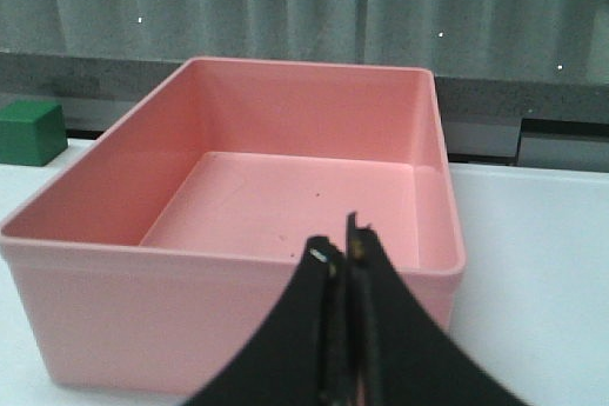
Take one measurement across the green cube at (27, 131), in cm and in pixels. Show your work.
Actual size ≈ 6.5 cm
Edge pixels: (27, 101), (27, 165)
Size in the image = 165 - 101 = 64 px
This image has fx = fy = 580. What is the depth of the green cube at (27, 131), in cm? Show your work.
Distance = focal length × actual size / size in the image = 580 × 6.5 / 64 = 58.9 cm
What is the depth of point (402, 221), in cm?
50.2
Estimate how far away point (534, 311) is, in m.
0.407
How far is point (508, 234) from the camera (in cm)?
49.0
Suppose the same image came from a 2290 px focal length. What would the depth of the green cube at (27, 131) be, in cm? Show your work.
Distance = focal length × actual size / size in the image = 2290 × 6.5 / 64 = 232.6 cm
